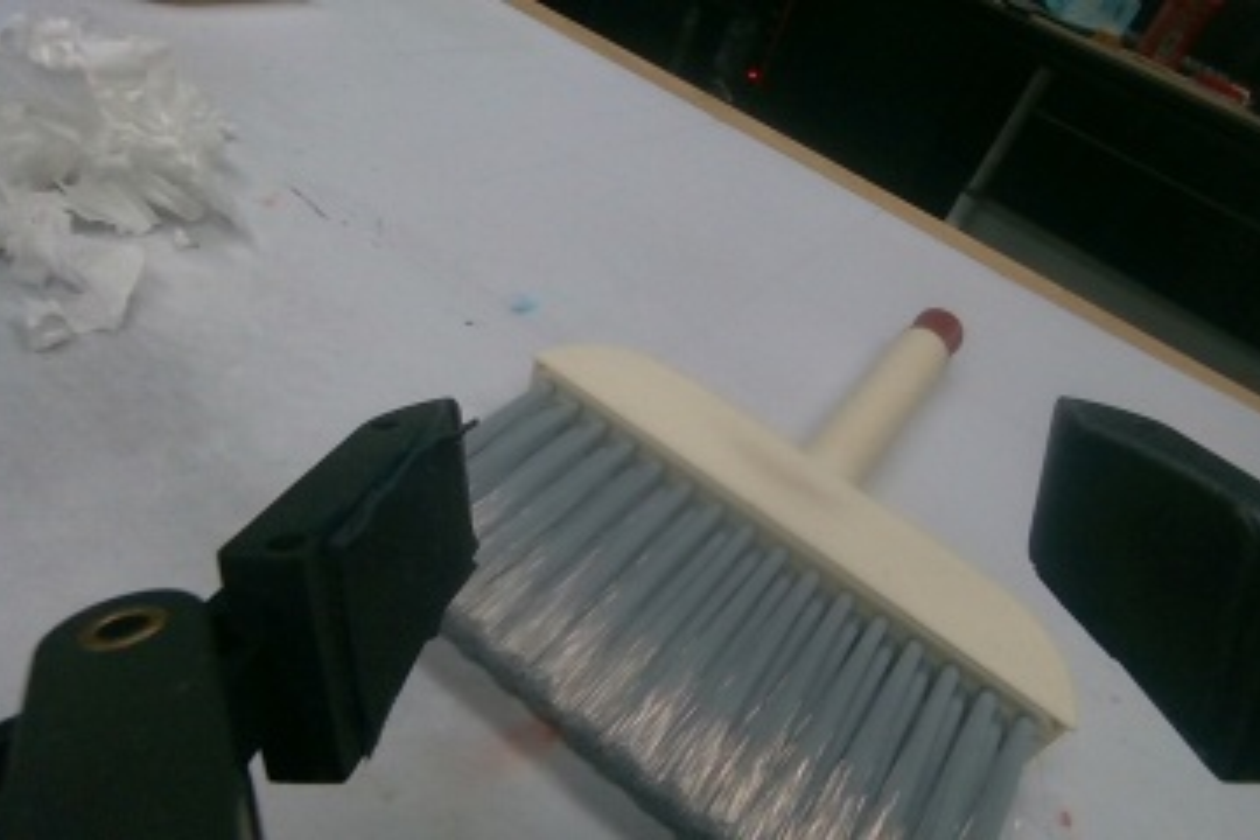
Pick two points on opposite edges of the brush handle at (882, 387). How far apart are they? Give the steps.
True size ≈ 2.1 cm
Edges: (865, 374), (913, 410)
Apparent size = √((913 - 865)² + (410 - 374)²) = 60 px
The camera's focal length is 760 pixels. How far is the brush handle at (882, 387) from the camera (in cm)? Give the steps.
Depth = focal length · true size / apparent size = 760 · 2.1 / 60 = 26.6 cm
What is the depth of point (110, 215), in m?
0.223
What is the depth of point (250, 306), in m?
0.218
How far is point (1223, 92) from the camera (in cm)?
111.4
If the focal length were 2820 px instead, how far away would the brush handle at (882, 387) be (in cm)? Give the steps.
Depth = focal length · true size / apparent size = 2820 · 2.1 / 60 = 98.7 cm
